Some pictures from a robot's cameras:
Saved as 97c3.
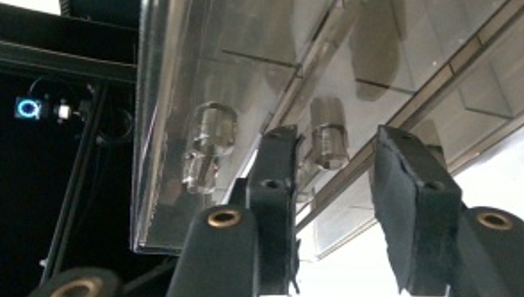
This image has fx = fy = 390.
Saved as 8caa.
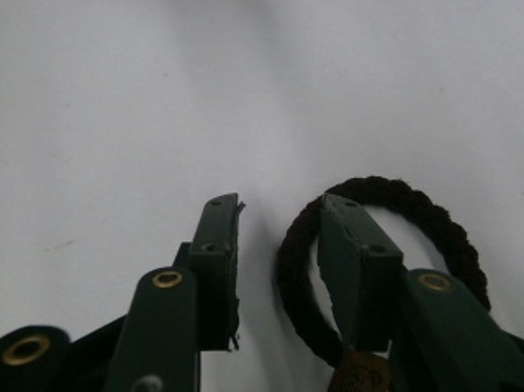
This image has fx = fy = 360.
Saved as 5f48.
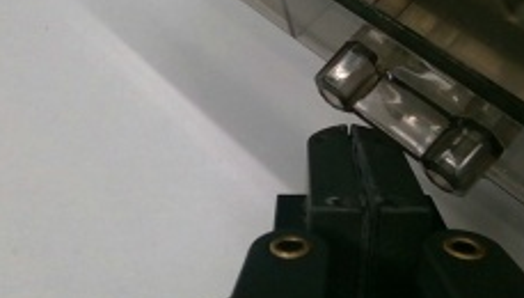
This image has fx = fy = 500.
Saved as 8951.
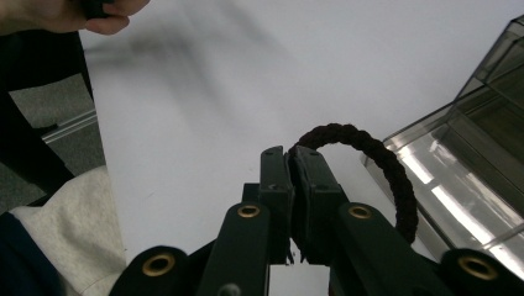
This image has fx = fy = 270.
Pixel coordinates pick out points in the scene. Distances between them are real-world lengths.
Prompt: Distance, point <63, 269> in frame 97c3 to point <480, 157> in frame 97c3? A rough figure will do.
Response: 51 inches

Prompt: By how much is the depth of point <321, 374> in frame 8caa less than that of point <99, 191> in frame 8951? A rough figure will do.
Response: 9 inches

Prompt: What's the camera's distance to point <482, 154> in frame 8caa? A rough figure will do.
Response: 5 inches

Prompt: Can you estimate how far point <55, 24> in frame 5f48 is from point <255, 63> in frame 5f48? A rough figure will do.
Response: 3 inches

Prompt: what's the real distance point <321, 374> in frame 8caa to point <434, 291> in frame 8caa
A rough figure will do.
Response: 2 inches

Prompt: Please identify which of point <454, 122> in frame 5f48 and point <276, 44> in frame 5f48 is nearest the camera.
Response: Point <454, 122> in frame 5f48

